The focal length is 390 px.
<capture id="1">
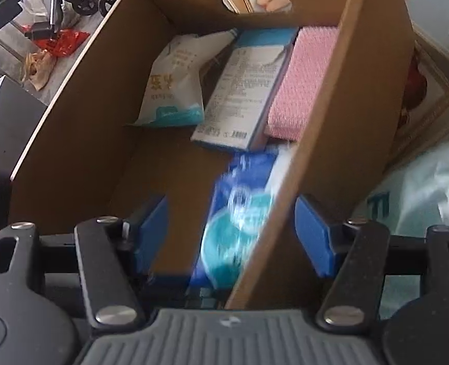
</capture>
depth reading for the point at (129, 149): 46.7cm
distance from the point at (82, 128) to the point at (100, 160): 4.5cm
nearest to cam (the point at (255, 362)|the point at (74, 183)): The point at (255, 362)
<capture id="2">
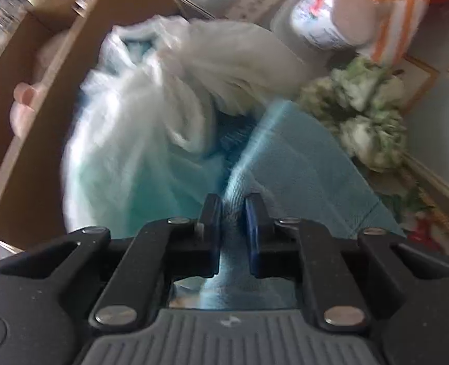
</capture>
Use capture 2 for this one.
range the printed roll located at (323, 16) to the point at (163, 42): 13.8cm
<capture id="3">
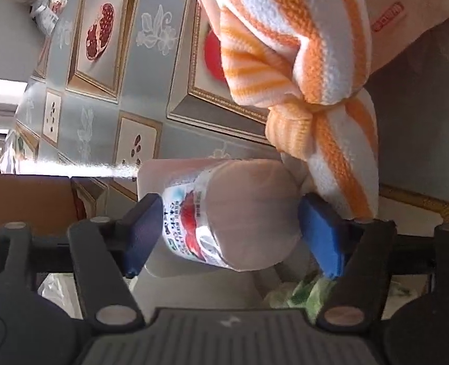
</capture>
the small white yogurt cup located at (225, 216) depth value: 12.4cm
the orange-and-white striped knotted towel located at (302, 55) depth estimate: 11.1cm
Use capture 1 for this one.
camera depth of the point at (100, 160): 43.6cm
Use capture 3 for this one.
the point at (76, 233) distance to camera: 9.0cm
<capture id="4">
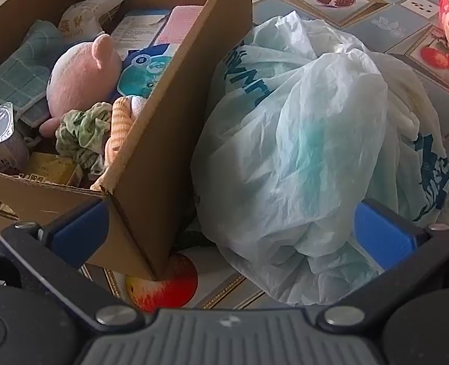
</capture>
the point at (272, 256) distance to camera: 25.2cm
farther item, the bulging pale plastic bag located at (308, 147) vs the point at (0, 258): The bulging pale plastic bag located at (308, 147)
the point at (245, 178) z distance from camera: 24.6cm
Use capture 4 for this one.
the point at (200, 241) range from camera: 30.7cm
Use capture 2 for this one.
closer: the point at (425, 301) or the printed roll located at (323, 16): The point at (425, 301)
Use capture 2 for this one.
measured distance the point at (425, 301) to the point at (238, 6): 45.5cm
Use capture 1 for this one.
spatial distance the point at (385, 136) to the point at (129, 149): 30.4cm
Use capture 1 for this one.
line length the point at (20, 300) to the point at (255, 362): 4.2cm
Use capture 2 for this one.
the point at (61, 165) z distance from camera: 36.5cm
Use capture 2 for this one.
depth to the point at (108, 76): 32.9cm
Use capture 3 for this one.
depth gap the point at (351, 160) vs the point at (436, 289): 5.9cm
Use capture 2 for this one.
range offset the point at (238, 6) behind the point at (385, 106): 19.4cm
